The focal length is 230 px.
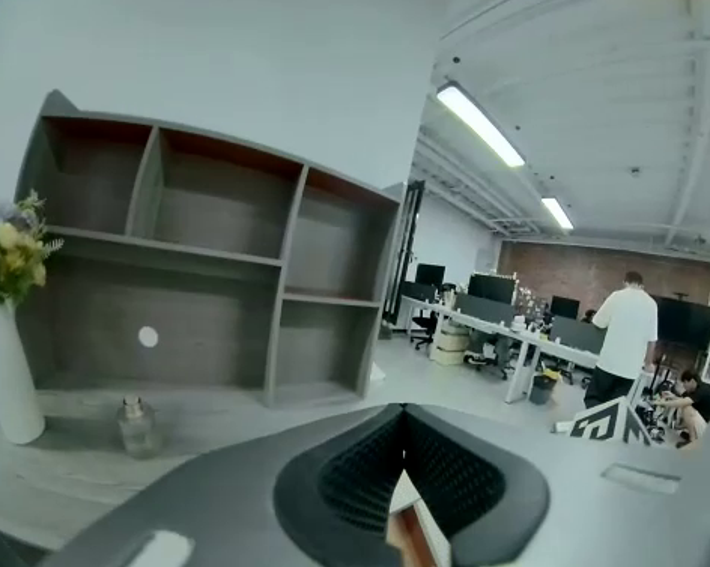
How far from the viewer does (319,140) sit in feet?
1.83

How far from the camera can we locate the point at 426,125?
2210mm

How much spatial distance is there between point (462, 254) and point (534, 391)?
119.03 inches

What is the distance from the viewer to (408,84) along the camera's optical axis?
632 millimetres

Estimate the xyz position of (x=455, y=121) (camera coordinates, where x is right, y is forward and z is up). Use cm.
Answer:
(98.6, 196.9, 176.0)

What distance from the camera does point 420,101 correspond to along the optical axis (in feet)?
2.19

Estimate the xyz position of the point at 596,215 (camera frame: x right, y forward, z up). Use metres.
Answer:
(3.945, 2.413, 1.224)

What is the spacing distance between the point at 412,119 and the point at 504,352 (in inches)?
112.07

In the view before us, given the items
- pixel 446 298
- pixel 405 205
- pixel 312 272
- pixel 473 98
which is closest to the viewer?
pixel 312 272

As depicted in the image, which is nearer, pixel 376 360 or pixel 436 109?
pixel 436 109

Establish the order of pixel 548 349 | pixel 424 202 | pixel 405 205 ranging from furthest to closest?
pixel 424 202
pixel 405 205
pixel 548 349

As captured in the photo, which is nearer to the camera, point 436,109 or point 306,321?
point 306,321

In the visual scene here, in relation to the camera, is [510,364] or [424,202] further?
[424,202]

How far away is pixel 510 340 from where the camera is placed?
2415 millimetres

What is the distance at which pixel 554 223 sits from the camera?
10.707 ft

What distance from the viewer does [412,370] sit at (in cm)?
249.7

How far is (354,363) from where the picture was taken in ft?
2.15

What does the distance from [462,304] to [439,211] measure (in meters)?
2.07

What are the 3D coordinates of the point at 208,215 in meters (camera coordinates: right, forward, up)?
(-0.337, 0.482, 0.153)

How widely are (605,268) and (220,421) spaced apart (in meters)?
5.41

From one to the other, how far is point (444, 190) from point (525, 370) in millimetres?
3196

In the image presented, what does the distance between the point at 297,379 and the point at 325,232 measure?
42.0cm

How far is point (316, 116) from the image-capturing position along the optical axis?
54.1cm
